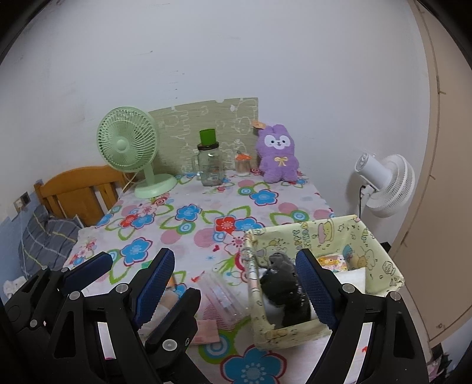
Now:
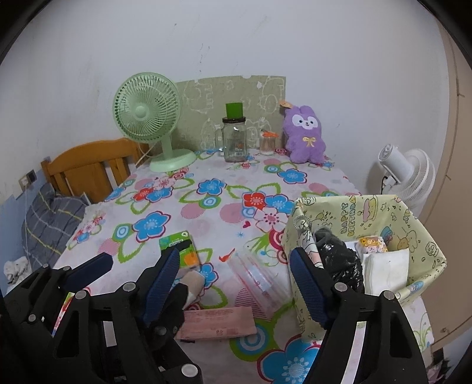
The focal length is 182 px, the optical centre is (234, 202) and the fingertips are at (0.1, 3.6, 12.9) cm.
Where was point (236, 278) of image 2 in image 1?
[204, 296]
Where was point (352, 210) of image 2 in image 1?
[305, 235]
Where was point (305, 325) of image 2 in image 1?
[255, 336]
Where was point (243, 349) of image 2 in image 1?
[208, 354]
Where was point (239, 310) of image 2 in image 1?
[206, 322]
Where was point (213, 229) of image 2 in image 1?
[187, 253]
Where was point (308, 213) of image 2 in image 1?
[260, 241]
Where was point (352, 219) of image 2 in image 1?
[308, 242]
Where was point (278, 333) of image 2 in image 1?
[238, 341]
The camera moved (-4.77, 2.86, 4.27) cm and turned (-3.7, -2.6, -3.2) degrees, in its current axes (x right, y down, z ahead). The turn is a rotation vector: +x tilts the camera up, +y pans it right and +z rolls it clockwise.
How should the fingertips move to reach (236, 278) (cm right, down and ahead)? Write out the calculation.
Same point in image 1: (204, 296)
Lens distortion: too large to triangulate
Estimated depth ≈ 24.0 cm
Right of the camera ≈ 0.3 cm
Down from the camera ≈ 10.6 cm
Offset = (right, down, depth) − fingertips = (0.3, 10.6, 24.0) − (0.1, 3.6, 12.9) = (0.2, 7.0, 11.1) cm
Is that point where the fingertips would close? no
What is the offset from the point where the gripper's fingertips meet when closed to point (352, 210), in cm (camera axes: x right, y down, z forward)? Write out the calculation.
Same point in image 1: (305, 235)
Lens distortion: too large to triangulate
Estimated depth ≈ 21.8 cm
Right of the camera ≈ 16.6 cm
Down from the camera ≈ 1.2 cm
Offset = (right, down, depth) − fingertips = (16.6, 1.2, 21.8) − (0.1, 3.6, 12.9) = (16.5, -2.4, 8.9) cm
Is that point where the fingertips would close? no
